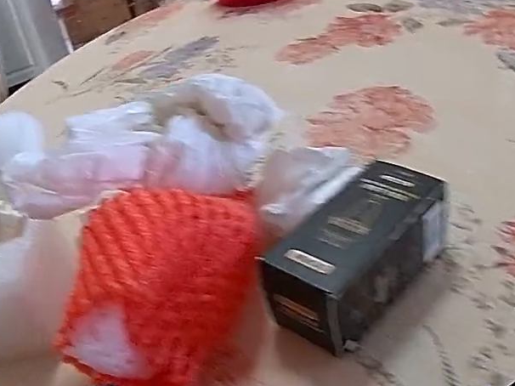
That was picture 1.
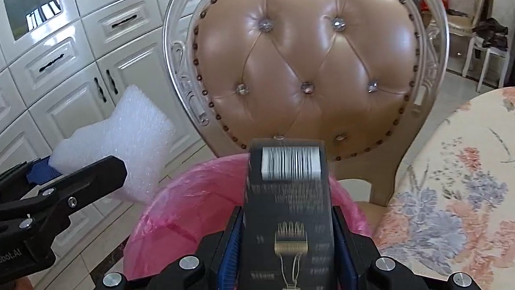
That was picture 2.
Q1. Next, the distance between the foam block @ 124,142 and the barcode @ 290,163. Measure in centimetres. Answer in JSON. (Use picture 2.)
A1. {"value_cm": 9.5}

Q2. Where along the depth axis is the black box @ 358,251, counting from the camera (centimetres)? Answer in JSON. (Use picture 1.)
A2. {"value_cm": 20.1}

